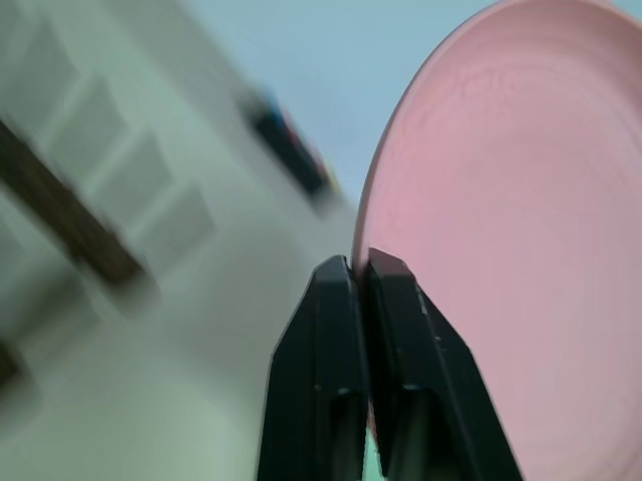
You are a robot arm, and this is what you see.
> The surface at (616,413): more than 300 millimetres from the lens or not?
No.
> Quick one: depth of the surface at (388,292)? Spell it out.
Seventy-four millimetres.
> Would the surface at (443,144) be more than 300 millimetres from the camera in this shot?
No.
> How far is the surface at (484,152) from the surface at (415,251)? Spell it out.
Forty-seven millimetres.
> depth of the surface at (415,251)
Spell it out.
One hundred nineteen millimetres.
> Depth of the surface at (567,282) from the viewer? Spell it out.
One hundred forty-seven millimetres.
